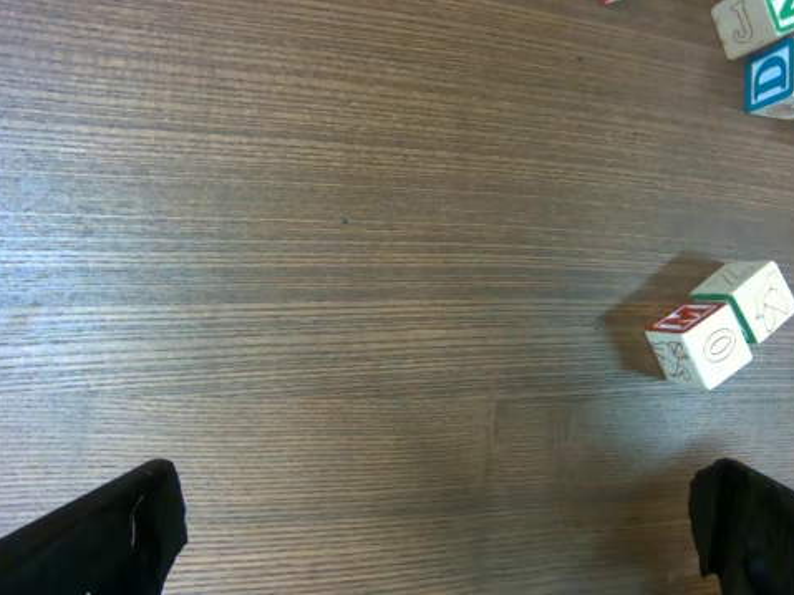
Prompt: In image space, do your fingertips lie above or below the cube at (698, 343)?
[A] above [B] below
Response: [B]

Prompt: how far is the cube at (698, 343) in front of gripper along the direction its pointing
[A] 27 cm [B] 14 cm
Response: [B]

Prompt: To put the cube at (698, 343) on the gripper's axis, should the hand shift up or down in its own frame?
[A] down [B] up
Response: [A]

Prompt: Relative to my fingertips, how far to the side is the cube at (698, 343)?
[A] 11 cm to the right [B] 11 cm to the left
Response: [A]

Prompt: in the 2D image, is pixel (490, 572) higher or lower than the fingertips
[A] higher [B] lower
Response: [B]

